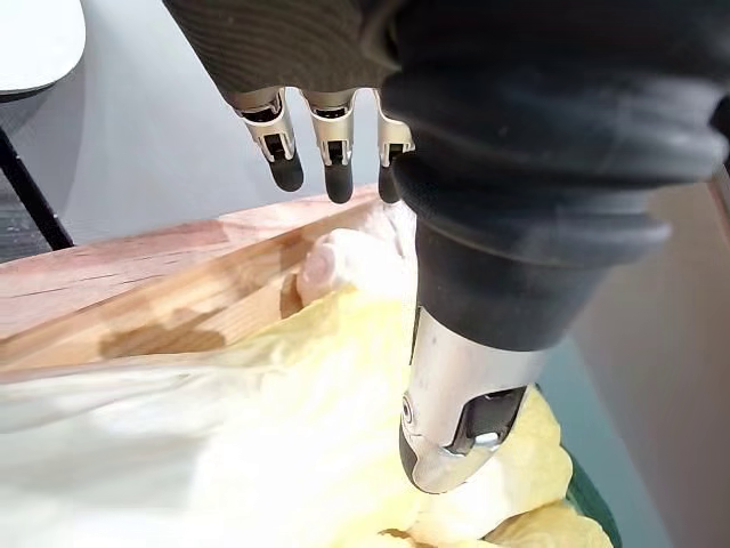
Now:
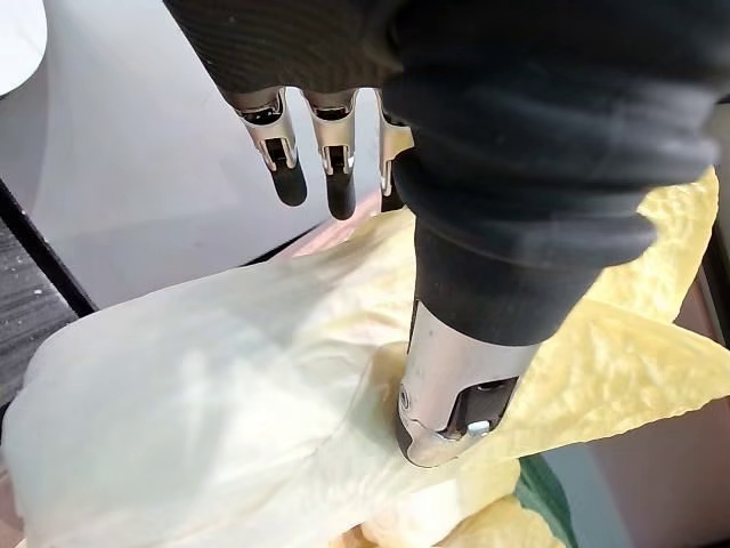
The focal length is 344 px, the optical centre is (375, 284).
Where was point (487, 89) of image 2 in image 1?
on the gripper
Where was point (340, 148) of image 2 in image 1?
on the gripper
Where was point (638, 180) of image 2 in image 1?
on the gripper
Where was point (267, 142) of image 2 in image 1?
on the gripper
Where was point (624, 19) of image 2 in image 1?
on the gripper
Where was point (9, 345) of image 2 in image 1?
hidden
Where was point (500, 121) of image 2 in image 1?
on the gripper
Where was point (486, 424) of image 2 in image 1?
on the gripper
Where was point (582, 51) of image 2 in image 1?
on the gripper
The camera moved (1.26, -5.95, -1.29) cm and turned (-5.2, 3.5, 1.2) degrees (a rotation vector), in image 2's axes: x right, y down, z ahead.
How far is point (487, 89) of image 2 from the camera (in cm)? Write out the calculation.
Match in image 1: it moves with the camera, so can't triangulate
Estimated depth ≈ 4.7 cm
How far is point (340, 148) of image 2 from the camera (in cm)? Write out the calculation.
Match in image 1: it moves with the camera, so can't triangulate
Estimated depth ≈ 17.0 cm
